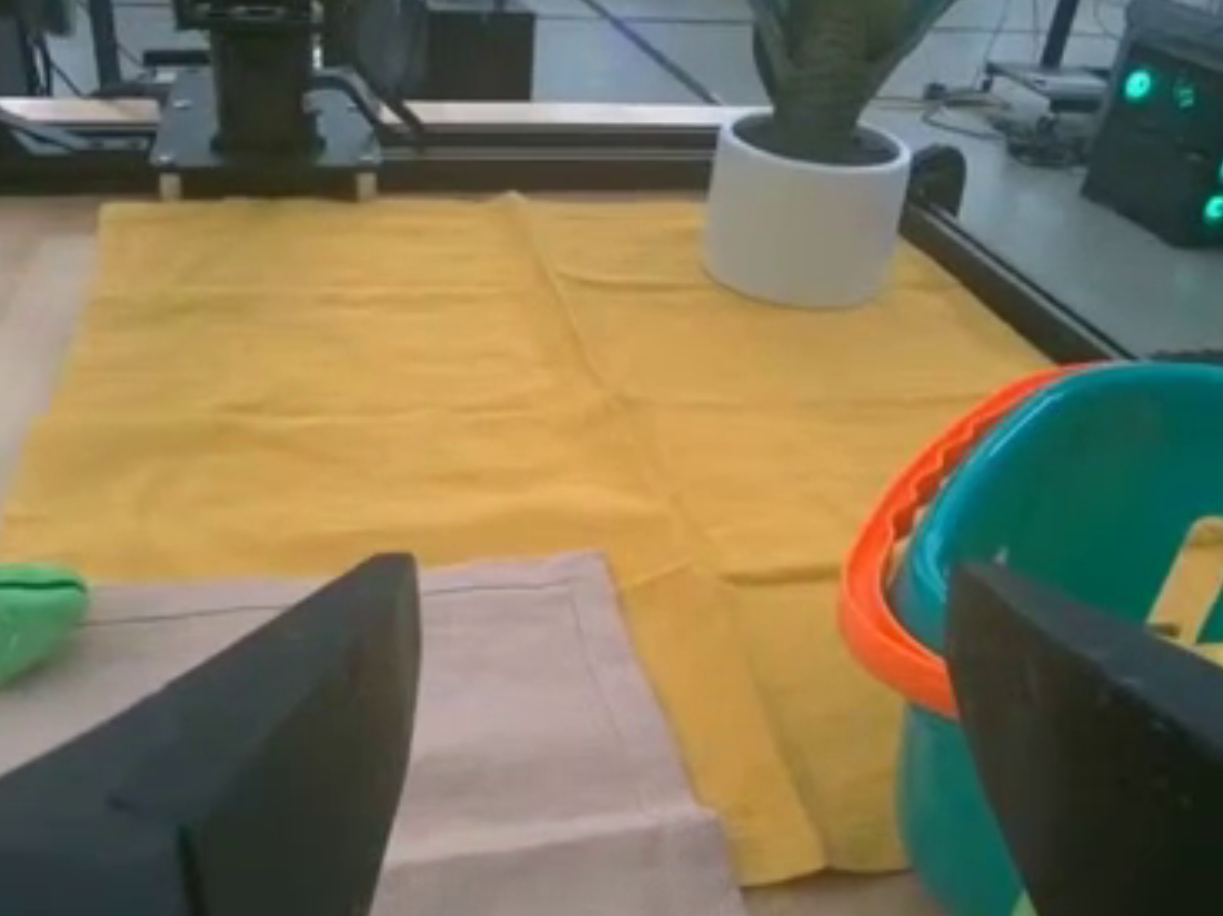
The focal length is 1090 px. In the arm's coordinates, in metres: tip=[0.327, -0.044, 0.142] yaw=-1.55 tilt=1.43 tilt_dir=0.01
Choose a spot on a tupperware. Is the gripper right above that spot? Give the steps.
Tupperware: pixel (1118, 497)
Spot straight below the gripper: below the image
Offset right in the image ≈ 0.149 m
Offset up in the image ≈ 0.176 m
Image right, in the arm's axes = (cos(yaw), sin(yaw)) = (cos(-1.55), sin(-1.55)) = (0.021, -1.000)
Image up, in the arm's axes = (-sin(yaw), cos(yaw)) = (1.000, 0.021)
Move = offset right · image right + offset up · image up = 0.149 · (0.021, -1.000) + 0.176 · (1.000, 0.021) = (0.179, -0.145) m
Target = tip + move = (0.327, -0.044) + (0.179, -0.145) = (0.506, -0.189) m
Distance to move = √(0.179² + (-0.145)²) = 0.230 m
Lined up (within 0.02 m)? 0.230 ≥ 0.02, so no
